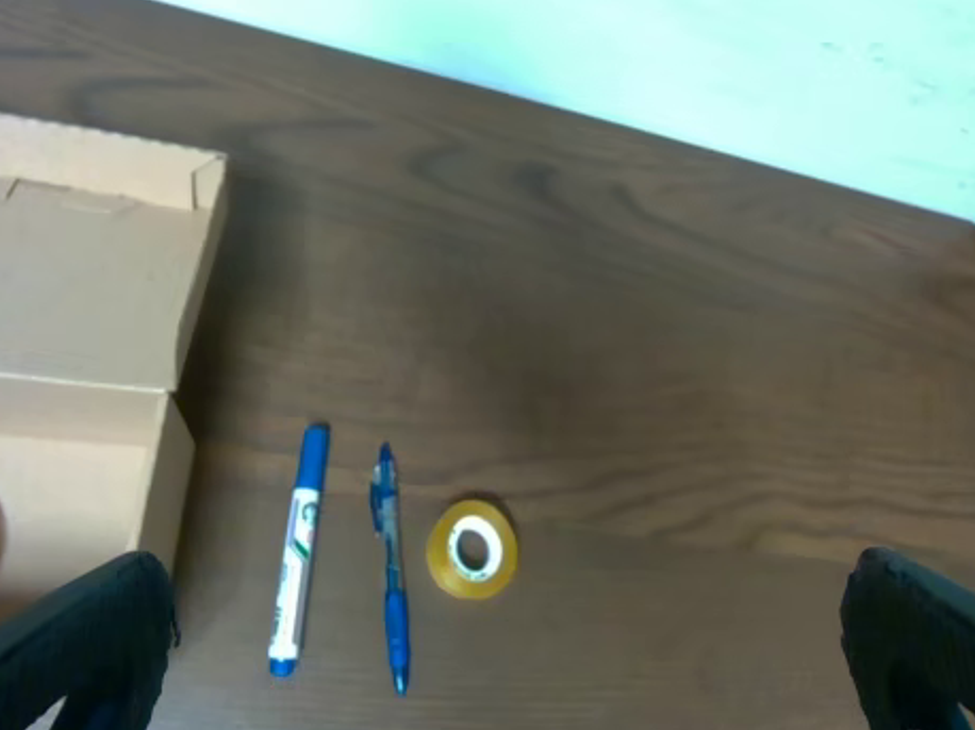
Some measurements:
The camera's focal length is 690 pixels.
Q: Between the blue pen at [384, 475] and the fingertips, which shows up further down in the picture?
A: the fingertips
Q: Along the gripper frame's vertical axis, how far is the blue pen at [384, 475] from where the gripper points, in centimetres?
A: down 17.9
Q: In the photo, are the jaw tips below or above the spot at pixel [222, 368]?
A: below
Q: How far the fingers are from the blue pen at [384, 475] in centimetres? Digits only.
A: 35.1
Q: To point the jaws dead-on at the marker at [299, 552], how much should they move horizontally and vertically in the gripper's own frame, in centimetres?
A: left 11.9; down 19.7
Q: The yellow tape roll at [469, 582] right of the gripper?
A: no
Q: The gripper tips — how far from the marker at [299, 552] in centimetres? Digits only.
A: 33.3
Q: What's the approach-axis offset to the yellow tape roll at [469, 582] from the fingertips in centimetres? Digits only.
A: 24.8
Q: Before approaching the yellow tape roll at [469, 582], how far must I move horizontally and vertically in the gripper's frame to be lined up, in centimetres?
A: left 2.2; down 22.5
